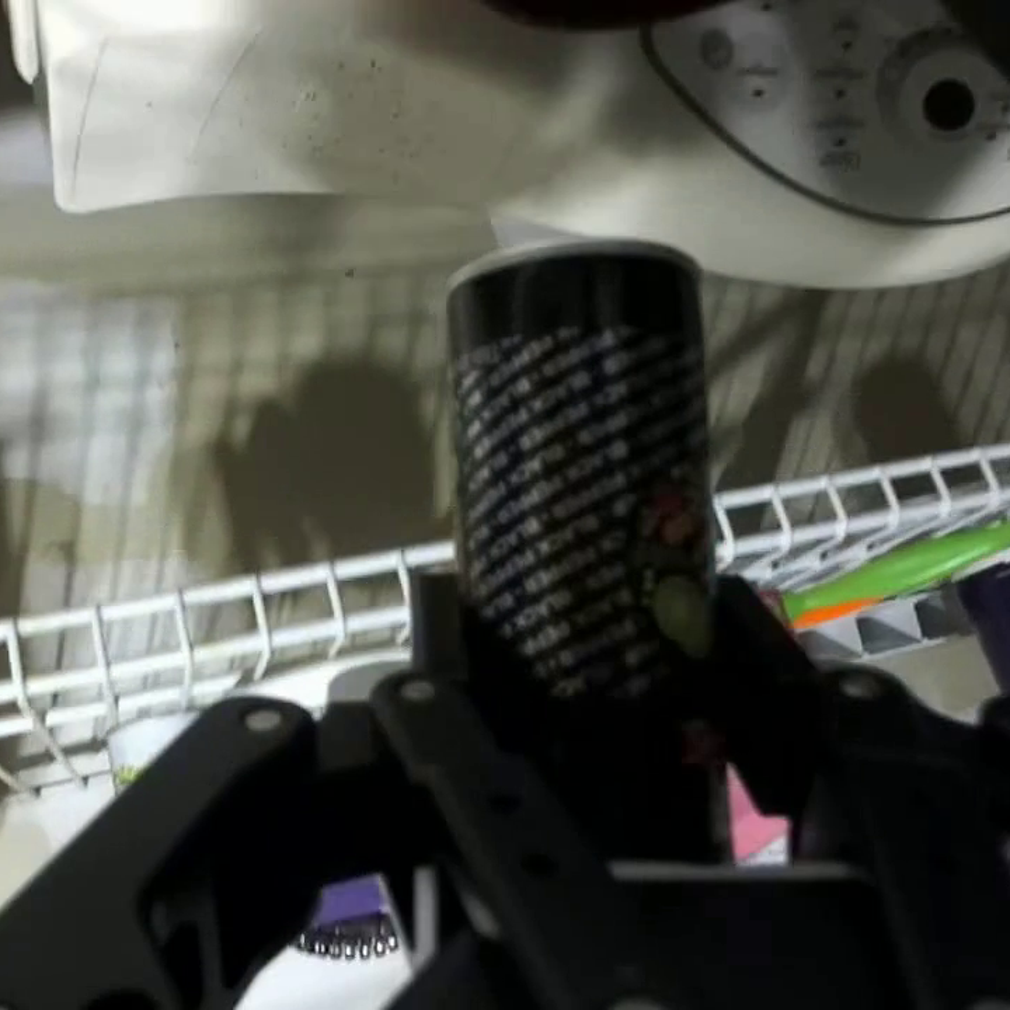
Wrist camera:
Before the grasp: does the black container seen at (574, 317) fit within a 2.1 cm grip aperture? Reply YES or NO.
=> NO
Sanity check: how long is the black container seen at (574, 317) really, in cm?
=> It comes to about 6.5 cm.
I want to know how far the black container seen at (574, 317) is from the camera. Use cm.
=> The depth is 14.7 cm.
